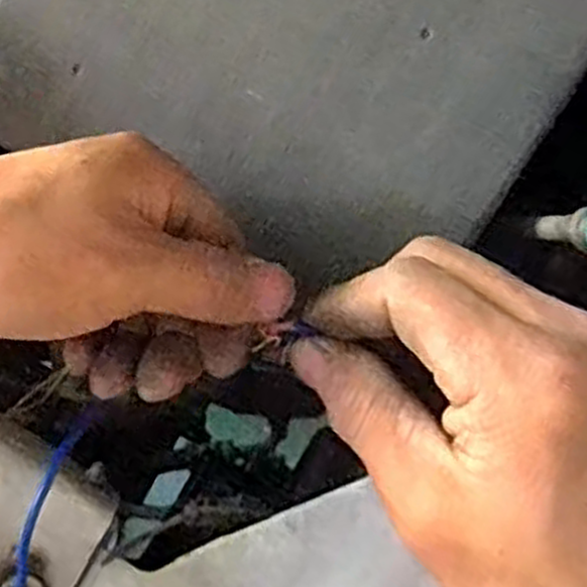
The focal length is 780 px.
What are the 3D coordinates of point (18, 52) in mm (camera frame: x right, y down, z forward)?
(-109, -96, 287)

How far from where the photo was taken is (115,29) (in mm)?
289

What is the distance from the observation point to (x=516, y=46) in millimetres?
292

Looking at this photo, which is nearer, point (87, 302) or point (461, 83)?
point (87, 302)

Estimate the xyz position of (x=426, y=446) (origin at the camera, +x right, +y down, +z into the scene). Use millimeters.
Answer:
(34, 38, 236)

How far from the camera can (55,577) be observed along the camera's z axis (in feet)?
0.93

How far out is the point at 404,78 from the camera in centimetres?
29.5

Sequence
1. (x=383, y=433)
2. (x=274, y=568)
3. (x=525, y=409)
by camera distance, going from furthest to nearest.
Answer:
(x=274, y=568)
(x=383, y=433)
(x=525, y=409)

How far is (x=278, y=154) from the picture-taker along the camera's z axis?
300 mm

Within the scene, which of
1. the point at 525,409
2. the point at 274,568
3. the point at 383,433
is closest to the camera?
the point at 525,409

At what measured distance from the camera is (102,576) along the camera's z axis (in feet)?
0.94

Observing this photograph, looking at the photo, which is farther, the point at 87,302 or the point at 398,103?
the point at 398,103

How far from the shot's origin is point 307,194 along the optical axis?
304 mm

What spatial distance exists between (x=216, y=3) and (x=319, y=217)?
0.301 feet

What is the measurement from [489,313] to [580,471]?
0.04 meters

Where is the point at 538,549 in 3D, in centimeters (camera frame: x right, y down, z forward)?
(5.6, 5.8, 21.9)

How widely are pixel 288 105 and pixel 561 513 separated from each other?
15.9 cm

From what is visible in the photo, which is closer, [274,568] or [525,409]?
[525,409]

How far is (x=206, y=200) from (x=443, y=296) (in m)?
0.08

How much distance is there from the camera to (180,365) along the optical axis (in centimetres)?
26.0

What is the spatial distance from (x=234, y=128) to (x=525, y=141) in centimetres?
10.6

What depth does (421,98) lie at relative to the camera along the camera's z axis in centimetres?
29.6

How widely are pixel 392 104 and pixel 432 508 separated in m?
0.14
